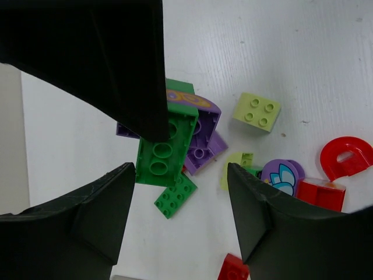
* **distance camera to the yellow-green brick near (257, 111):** 245 millimetres
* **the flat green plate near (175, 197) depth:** 317 millimetres
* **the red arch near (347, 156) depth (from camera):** 234 millimetres
